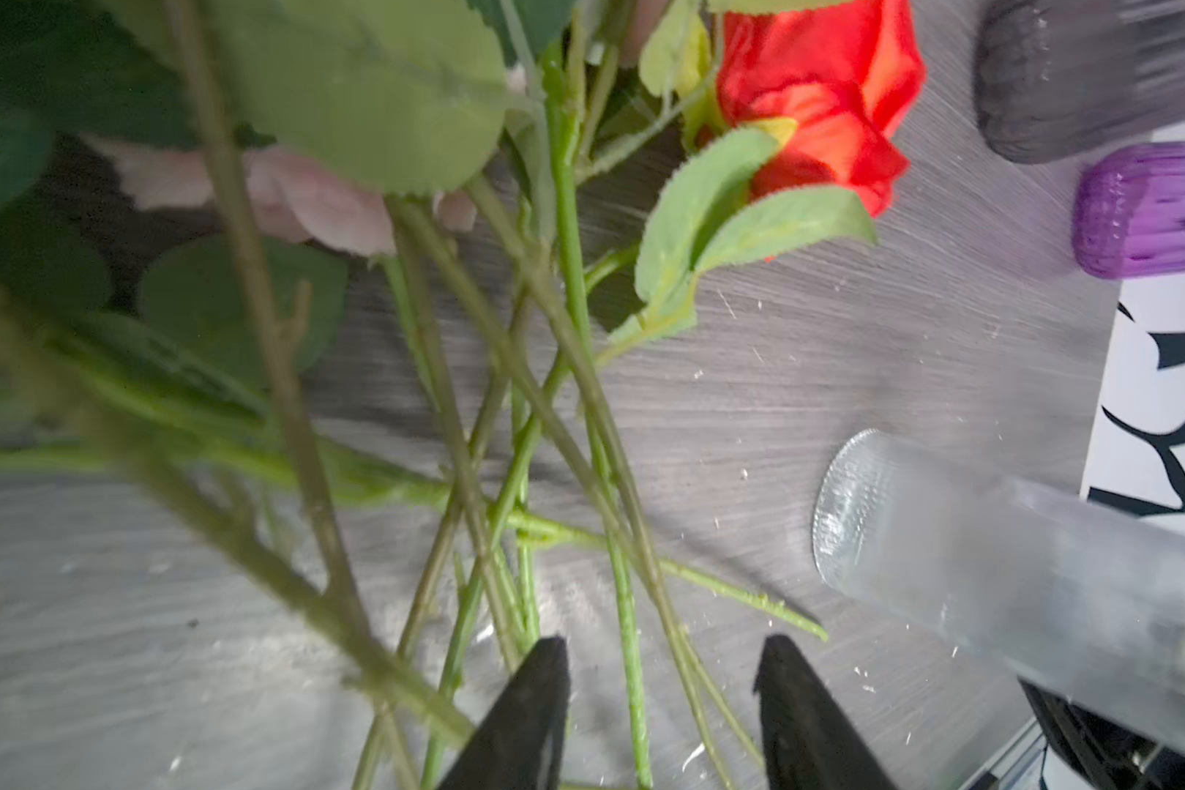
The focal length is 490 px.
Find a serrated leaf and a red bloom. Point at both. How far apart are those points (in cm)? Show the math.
Serrated leaf: pixel (805, 215), depth ≈ 14.1 cm
Red bloom: pixel (829, 66), depth ≈ 13.4 cm
Offset across the image ≈ 3.6 cm
Depth offset = 14.1 - 13.4 = 0.7 cm
Total distance = √(offset across the image² + depth offset²) = √(3.6² + 0.7²) = 3.7 cm
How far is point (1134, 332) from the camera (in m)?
0.60
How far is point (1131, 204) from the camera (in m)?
0.41
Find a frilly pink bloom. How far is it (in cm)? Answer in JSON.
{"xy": [307, 203], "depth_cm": 9.3}
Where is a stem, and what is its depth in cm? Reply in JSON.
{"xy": [239, 206], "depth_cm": 7.1}
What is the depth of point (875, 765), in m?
0.06
